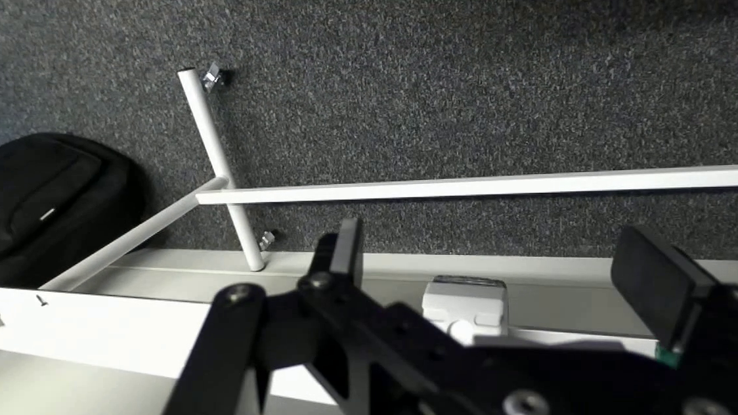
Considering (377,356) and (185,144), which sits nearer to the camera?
(377,356)

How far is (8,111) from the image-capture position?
1442mm

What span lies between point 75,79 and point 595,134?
1.313m

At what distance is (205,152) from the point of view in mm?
1304

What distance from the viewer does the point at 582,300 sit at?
38.32 inches

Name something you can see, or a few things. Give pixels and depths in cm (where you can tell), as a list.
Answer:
- black bag (47,195): 106.8 cm
- eraser (466,305)

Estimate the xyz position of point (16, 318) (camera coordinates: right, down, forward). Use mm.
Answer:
(-358, 113, 496)

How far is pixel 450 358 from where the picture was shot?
8.5 centimetres

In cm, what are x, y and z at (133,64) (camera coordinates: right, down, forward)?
(-60.0, -36.6, 125.4)

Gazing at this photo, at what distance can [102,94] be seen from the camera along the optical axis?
4.338ft

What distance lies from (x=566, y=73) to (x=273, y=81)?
654mm

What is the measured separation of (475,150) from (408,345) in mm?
1024

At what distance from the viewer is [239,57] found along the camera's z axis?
1.160 m

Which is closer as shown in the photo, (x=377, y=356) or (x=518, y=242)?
(x=377, y=356)

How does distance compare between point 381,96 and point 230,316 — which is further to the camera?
point 381,96

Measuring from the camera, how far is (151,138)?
52.67 inches

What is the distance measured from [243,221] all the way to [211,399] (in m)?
1.210

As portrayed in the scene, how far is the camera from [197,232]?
56.44 inches
